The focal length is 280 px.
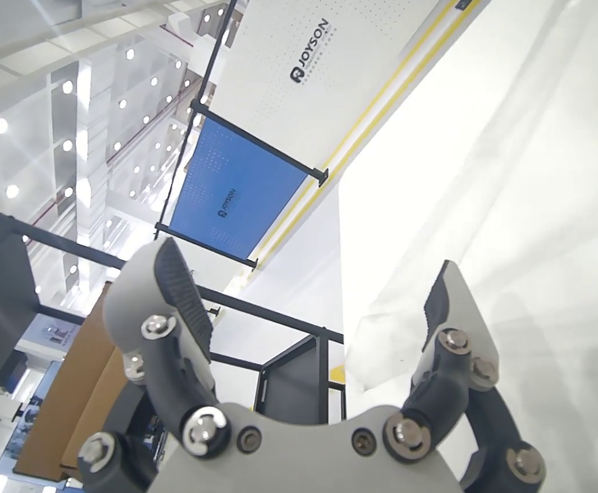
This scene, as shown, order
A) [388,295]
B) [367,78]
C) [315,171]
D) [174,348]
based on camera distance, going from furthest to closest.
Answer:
[315,171] > [367,78] > [388,295] > [174,348]

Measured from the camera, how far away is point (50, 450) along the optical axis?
0.331 meters

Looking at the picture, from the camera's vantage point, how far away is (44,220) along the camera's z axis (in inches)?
176.12

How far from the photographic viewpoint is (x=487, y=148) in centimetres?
20.7

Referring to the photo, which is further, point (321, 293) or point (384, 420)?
point (321, 293)

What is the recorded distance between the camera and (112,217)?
4845 millimetres

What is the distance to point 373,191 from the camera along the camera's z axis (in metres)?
0.337

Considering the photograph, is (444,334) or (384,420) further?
(444,334)

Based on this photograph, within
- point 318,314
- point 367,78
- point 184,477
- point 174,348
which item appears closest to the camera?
point 184,477

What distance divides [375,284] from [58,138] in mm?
5738

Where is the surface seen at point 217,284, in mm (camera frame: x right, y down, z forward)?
(-1016, 481, 3436)

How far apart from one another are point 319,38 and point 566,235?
196.6 centimetres

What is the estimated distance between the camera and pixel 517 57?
0.212m

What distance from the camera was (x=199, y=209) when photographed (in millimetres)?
2585

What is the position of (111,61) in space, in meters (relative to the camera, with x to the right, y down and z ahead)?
(-3.019, -2.965, 4.244)

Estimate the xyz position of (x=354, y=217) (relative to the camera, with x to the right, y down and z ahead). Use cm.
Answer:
(7.2, -3.7, 35.1)

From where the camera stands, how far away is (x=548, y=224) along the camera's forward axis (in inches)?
5.86

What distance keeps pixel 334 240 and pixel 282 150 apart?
0.937 m

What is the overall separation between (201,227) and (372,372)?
274.3 centimetres

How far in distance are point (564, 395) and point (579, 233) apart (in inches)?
3.21

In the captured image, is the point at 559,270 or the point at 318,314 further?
the point at 318,314

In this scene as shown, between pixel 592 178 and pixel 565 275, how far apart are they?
0.057 m

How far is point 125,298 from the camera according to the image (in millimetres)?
84
